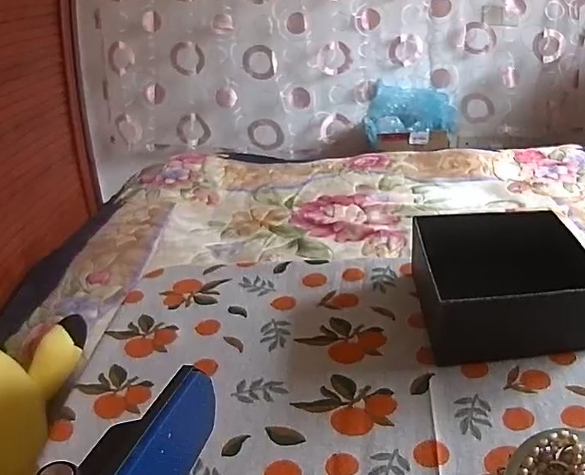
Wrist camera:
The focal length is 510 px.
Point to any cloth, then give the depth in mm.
(338, 406), 316 millimetres
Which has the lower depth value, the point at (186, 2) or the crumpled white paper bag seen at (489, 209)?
Crumpled white paper bag not found.
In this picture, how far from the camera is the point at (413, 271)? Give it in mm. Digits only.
428
